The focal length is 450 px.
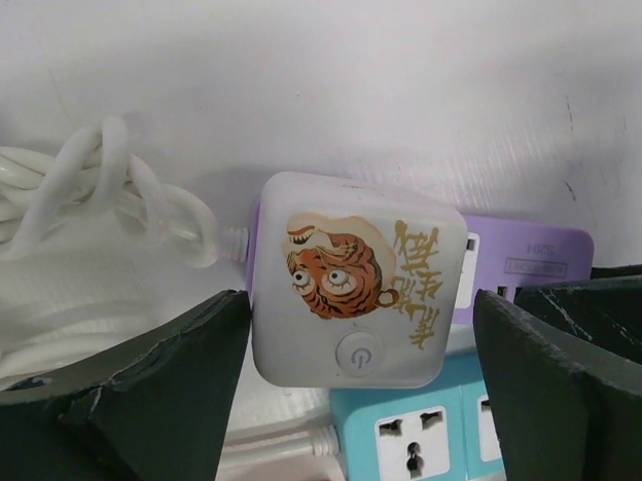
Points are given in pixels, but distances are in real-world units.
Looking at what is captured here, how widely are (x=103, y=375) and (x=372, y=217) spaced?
0.073 metres

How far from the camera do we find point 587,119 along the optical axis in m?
0.230

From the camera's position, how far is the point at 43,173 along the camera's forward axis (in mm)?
167

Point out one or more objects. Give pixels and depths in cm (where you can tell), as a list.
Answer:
- white cable coil (14, 231)
- white cube plug (359, 278): 12.4 cm

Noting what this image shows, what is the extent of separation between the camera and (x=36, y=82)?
0.618 feet

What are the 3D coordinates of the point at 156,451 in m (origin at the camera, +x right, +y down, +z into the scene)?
(-0.032, 0.041, 0.087)

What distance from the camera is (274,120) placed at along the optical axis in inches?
8.05

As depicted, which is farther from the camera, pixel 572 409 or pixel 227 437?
pixel 227 437

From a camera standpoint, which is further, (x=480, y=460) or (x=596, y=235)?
(x=596, y=235)

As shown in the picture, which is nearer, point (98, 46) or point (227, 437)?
point (98, 46)

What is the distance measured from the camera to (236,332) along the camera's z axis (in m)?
0.137

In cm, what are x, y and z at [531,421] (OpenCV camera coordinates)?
(4.6, 4.0, 9.3)

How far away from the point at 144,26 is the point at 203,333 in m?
0.146

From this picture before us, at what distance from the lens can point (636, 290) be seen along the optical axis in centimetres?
15.6

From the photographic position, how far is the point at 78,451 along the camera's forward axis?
2.55 inches

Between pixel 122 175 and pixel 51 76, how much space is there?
62 millimetres

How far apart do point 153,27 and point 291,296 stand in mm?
140

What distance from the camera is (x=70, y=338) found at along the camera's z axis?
0.199 meters
